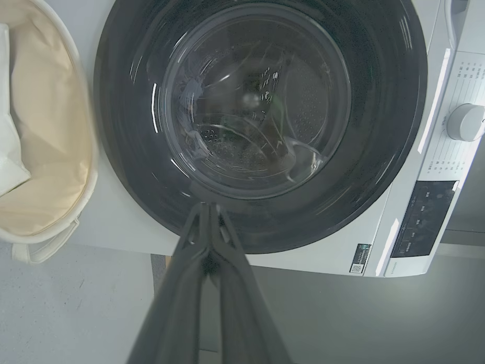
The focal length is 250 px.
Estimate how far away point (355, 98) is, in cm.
38.6
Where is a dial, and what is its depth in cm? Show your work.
Pixel: (467, 122)
Opposite edges: (464, 141), (472, 104)
Size in the image = √((472 − 464)² + (141 − 104)²) = 38 px
Real size ≈ 5.4 cm
Distance from the camera = focal length × real size / size in the image = 250 × 5.4 / 38 = 35.5 cm
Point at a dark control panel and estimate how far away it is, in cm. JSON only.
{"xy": [423, 216], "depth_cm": 45.0}
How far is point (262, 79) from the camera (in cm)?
44.2
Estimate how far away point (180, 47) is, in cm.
41.6
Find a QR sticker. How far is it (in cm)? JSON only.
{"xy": [358, 259], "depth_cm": 49.8}
